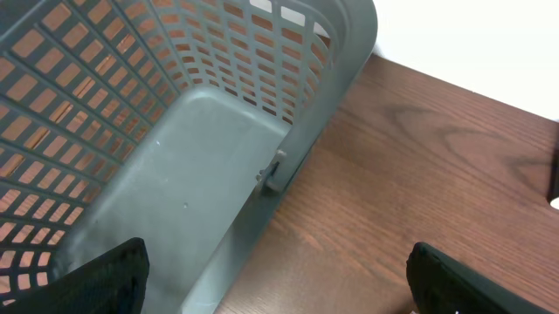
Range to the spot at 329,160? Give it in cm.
approx. 45.2 cm
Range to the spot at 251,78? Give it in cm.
approx. 37.7 cm
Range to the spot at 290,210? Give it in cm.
approx. 42.9 cm
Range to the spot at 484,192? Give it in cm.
approx. 42.2 cm
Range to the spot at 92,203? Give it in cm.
approx. 40.0 cm
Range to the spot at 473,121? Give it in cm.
approx. 46.2 cm
